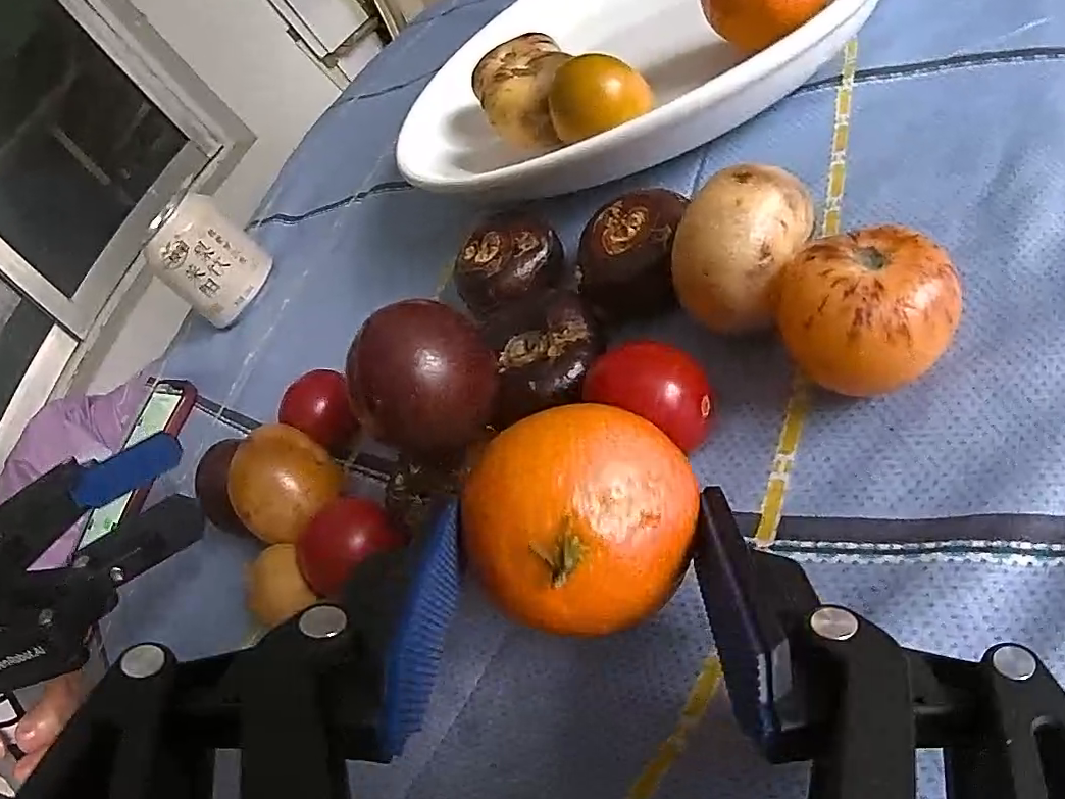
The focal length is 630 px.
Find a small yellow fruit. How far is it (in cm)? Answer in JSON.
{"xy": [597, 93], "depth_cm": 20.3}
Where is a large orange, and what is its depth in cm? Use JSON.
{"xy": [579, 503], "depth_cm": 10.3}
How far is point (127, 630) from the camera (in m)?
0.24
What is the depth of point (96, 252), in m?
1.08
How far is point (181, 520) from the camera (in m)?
0.18
